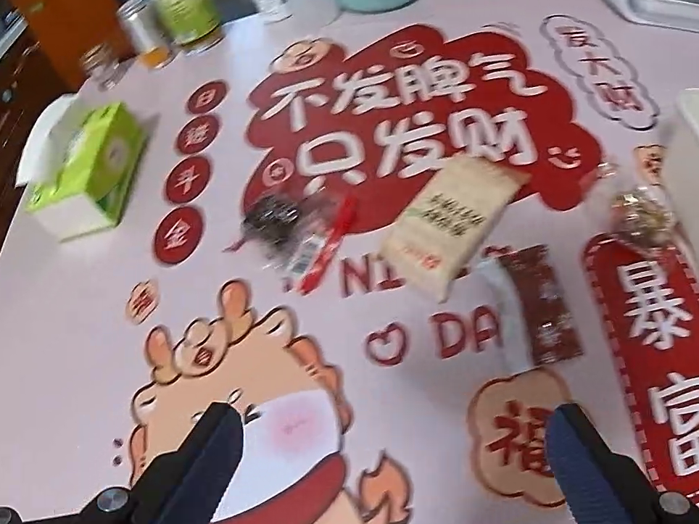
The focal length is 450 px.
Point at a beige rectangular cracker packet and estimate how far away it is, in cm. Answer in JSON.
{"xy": [454, 225], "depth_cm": 32.0}
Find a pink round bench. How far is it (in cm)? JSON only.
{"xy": [51, 309], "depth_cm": 35.8}
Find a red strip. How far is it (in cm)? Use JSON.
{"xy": [329, 243], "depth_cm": 34.3}
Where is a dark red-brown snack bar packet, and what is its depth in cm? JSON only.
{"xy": [544, 305], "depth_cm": 28.5}
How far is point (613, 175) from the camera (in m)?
0.34
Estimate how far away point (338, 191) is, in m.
0.37
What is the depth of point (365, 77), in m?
0.44
